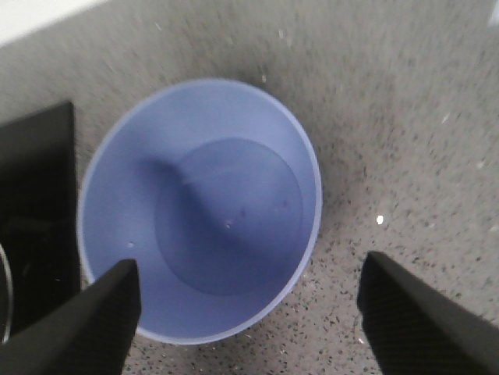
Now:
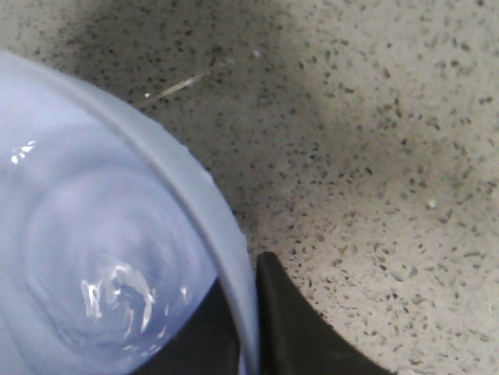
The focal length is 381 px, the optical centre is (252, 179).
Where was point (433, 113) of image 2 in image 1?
[382, 177]
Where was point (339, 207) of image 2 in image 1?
[332, 221]
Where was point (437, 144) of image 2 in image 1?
[383, 192]
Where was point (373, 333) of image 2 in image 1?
[345, 294]
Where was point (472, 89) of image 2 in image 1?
[400, 167]
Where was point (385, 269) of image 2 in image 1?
[354, 256]
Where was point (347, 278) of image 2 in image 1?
[332, 261]
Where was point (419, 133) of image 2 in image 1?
[374, 186]
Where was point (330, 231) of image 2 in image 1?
[326, 234]
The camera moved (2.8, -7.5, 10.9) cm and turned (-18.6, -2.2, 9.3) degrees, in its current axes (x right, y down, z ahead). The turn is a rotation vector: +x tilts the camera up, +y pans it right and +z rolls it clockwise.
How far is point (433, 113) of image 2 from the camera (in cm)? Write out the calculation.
In image 1: (382, 177)
Lens distortion: small
Corrected for the turn = (382, 177) rotated by (18.6, 2.2, -9.3) degrees = (395, 23)
Disparity in y = 23 - 113 = -90 px
Pixels from centre = 23 - 179 = -156 px
Depth = (focal length · move down - pixels from centre · move ahead) / disparity = (381 · (-7.5) - (-156) · 10.9) / (-90) = (-2857.5 - (-1700.4)) / (-90) = -1157.1 / (-90) = 12.9 cm
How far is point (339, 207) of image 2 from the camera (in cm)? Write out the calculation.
In image 1: (332, 221)
Lens distortion: small
Corrected for the turn = (332, 221) rotated by (18.6, 2.2, -9.3) degrees = (345, 81)
Disparity in y = 81 - 207 = -126 px
Pixels from centre = 81 - 179 = -98 px
Depth = (focal length · move down - pixels from centre · move ahead) / disparity = (381 · (-7.5) - (-98) · 10.9) / (-126) = (-2857.5 - (-1068.2)) / (-126) = -1789.3 / (-126) = 14.2 cm
